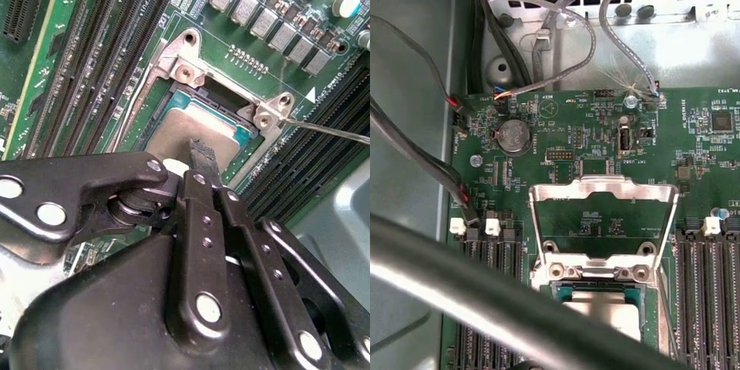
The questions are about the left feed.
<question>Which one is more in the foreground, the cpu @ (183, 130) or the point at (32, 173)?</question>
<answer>The point at (32, 173)</answer>
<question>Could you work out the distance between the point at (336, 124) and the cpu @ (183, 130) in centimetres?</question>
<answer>Approx. 7.8 centimeters</answer>
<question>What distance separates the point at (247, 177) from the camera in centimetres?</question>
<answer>Approx. 18.0 centimeters</answer>
